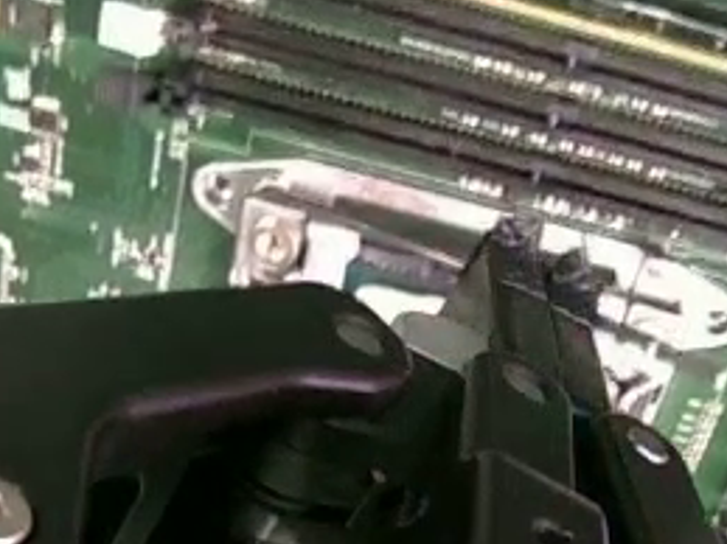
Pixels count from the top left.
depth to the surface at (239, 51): 192 mm
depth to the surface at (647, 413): 208 mm
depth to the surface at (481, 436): 104 mm
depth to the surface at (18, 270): 218 mm
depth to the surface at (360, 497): 108 mm
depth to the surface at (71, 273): 216 mm
